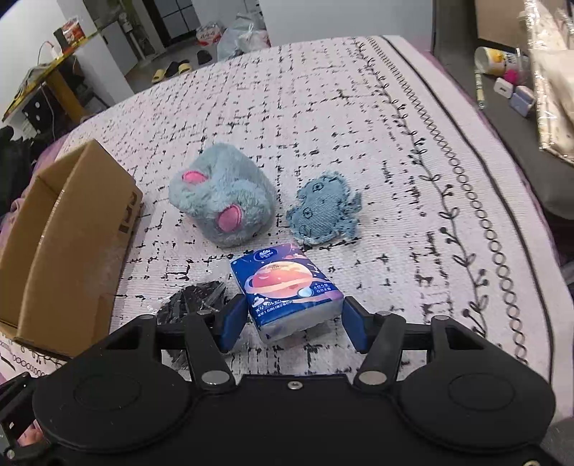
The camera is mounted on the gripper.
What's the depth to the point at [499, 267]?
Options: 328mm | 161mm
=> 161mm
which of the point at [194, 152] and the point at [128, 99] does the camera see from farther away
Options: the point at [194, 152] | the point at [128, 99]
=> the point at [128, 99]
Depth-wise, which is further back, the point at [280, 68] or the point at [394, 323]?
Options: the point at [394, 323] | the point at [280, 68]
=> the point at [280, 68]
